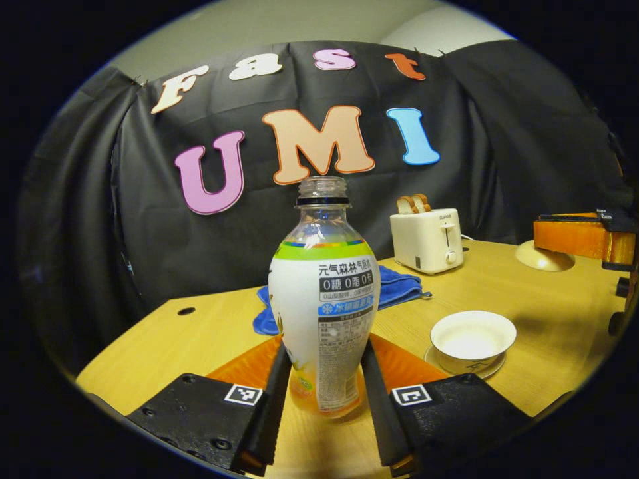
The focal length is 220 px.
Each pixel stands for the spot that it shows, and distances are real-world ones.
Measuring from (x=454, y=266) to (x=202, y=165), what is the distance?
2.750 ft

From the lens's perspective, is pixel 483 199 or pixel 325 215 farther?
pixel 483 199

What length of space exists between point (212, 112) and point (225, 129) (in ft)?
0.415

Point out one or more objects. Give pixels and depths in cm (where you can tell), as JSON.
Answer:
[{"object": "capless water bottle", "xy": [321, 313]}, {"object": "open white teacup", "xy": [472, 334], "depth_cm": 17.1}, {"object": "lid", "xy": [544, 258]}]

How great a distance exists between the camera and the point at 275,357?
0.331 ft

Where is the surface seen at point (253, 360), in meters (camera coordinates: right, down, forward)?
(-0.037, 0.075, 0.095)

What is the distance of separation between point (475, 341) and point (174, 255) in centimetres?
83.4

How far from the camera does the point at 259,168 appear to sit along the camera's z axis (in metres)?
0.640

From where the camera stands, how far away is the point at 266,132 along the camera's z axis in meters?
0.626

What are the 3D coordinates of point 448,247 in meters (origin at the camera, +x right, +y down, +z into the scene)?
(0.290, 0.019, 0.418)

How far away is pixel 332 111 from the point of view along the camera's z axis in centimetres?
64.3

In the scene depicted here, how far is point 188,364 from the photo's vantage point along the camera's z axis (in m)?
0.229

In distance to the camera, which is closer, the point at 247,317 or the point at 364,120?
the point at 247,317

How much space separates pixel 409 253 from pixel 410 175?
0.380 meters

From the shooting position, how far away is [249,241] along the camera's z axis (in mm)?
665

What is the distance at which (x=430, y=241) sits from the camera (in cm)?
42.2

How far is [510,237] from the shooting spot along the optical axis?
681mm

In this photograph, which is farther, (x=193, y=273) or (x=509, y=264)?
(x=193, y=273)
